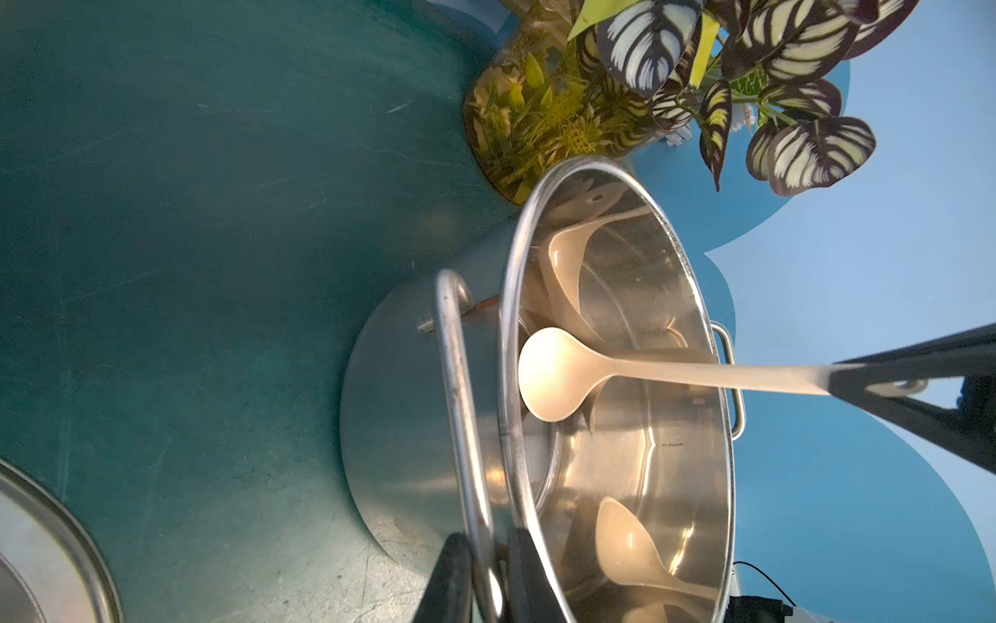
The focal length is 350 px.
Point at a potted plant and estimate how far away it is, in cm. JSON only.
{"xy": [579, 63], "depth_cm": 28.4}
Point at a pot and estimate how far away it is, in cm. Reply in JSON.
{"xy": [641, 448], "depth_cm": 31.8}
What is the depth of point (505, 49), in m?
0.324
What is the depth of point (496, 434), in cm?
10.7
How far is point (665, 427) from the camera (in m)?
0.306
